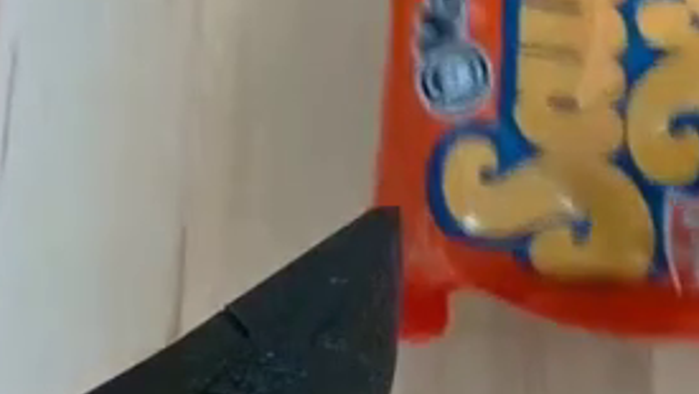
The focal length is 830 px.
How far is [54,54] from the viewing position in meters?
0.180

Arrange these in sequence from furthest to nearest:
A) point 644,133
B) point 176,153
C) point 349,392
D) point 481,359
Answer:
point 176,153 → point 481,359 → point 644,133 → point 349,392

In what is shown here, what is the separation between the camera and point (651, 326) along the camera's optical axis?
0.360 ft

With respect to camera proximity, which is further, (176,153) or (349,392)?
(176,153)

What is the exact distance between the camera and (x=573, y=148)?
4.28 inches

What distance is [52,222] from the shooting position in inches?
6.98

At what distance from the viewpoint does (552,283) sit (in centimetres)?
11.2

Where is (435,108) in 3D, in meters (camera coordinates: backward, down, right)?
(-0.116, -0.013, 0.012)

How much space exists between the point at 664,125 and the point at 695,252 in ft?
0.057

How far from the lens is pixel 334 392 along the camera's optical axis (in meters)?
0.079

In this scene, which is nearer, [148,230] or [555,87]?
[555,87]

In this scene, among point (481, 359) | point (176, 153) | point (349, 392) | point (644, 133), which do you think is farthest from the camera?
point (176, 153)

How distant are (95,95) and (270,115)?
0.124 ft

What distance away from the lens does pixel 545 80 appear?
11.0 centimetres

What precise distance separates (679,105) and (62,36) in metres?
0.129

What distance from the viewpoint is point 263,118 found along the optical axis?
0.165 metres

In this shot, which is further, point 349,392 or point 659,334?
point 659,334

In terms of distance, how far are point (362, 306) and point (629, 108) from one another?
4.7 centimetres

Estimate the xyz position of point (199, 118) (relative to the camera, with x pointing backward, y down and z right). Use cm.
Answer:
(-16.9, -1.6, -2.8)

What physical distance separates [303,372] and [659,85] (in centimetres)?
6.3

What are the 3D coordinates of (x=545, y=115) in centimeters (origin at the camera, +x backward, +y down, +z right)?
(-11.0, -1.1, 2.7)

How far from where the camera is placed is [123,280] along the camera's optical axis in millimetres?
172
